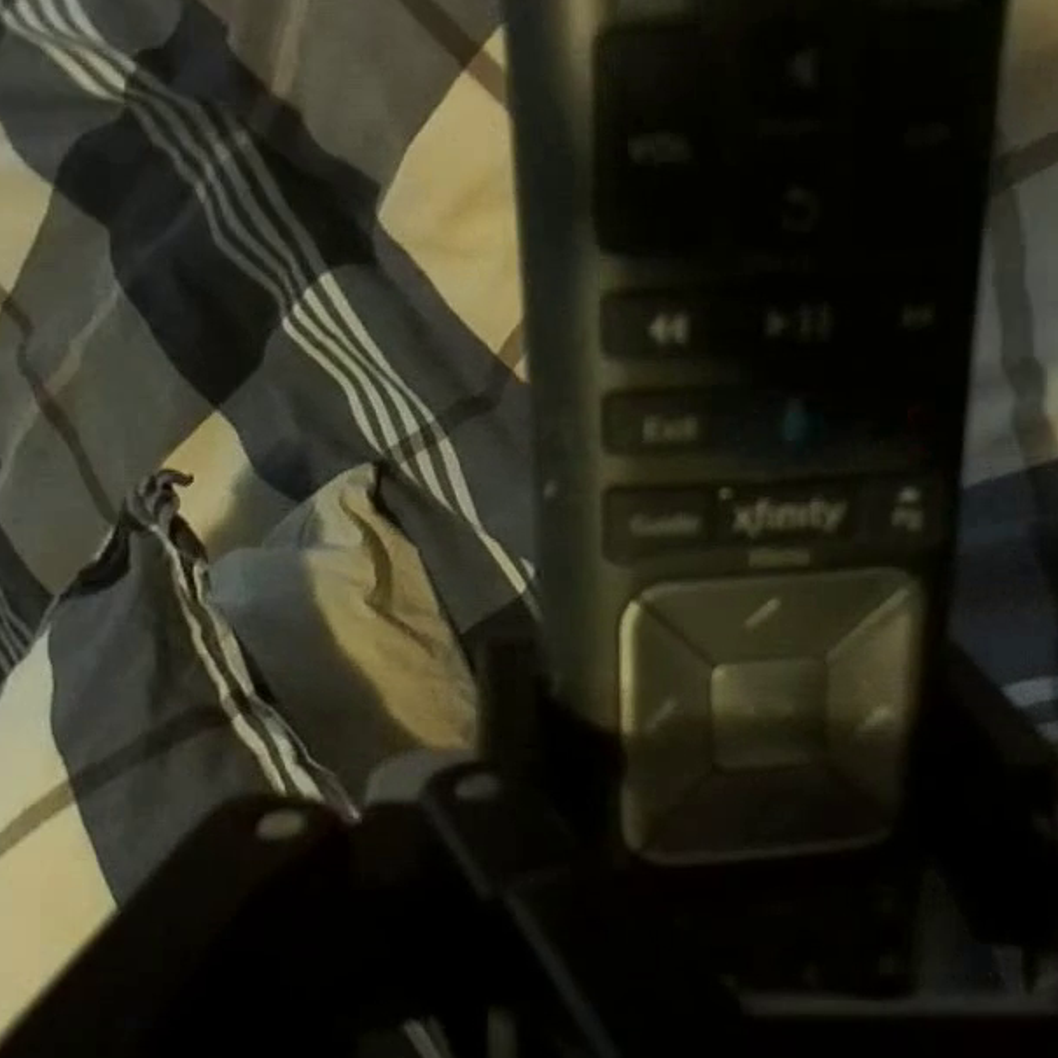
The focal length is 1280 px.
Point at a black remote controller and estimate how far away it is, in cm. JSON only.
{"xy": [756, 46], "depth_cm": 11.4}
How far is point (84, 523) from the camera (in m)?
0.628
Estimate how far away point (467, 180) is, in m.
0.466
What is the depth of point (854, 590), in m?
0.135
